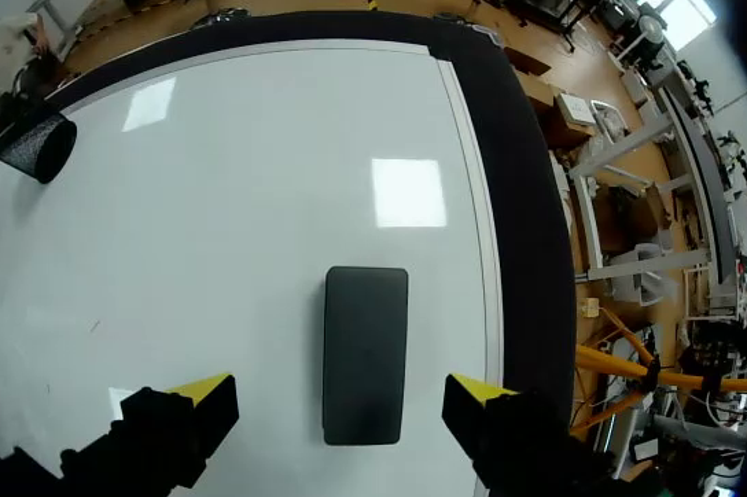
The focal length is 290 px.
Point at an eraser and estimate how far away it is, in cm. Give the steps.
Pixel: (365, 352)
Edge pixels: (323, 355), (406, 357)
Apparent size = sqrt((406 - 323)**2 + (357 - 355)**2) = 83 px
True size ~ 4.7 cm
Distance from the camera = focal length * true size / apparent size = 290 * 4.7 / 83 = 16.4 cm
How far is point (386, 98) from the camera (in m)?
0.217
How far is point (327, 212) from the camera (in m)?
0.204
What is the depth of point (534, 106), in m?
0.857
